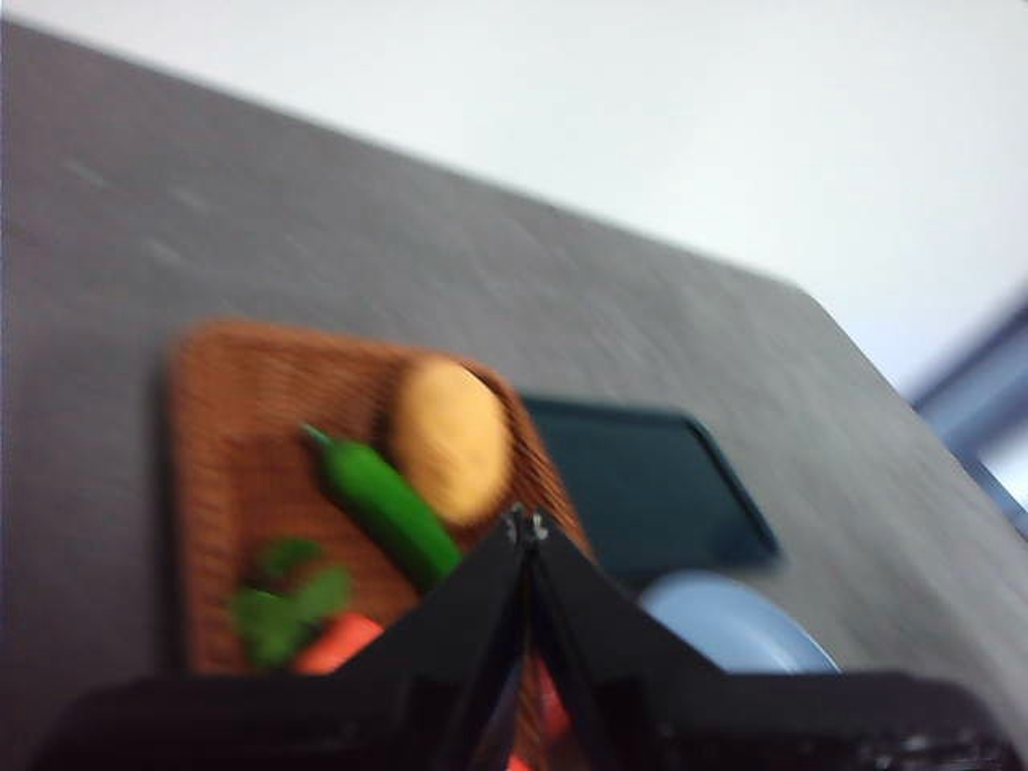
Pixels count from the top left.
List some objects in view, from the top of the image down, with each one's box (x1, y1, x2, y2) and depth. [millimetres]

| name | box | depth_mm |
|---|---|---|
| brown tray | [172, 320, 588, 769] | 374 |
| yellow potato | [390, 357, 512, 525] | 375 |
| dark green tray | [524, 397, 781, 589] | 558 |
| green cucumber | [304, 426, 461, 591] | 364 |
| green leafy vegetable | [259, 536, 321, 580] | 329 |
| light blue plate | [639, 572, 840, 673] | 488 |

